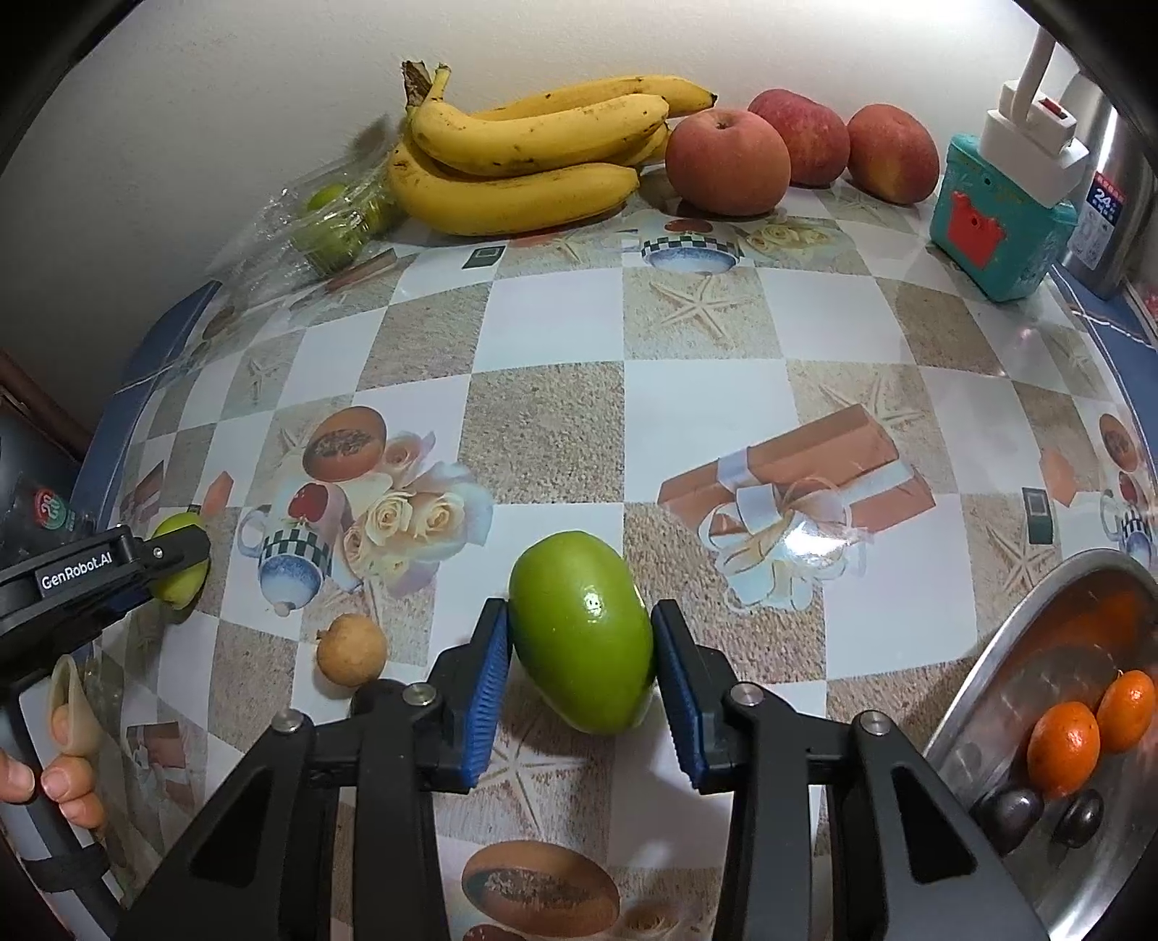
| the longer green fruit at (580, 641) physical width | 3.4 cm |
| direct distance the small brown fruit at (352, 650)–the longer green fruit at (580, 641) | 8.2 cm |
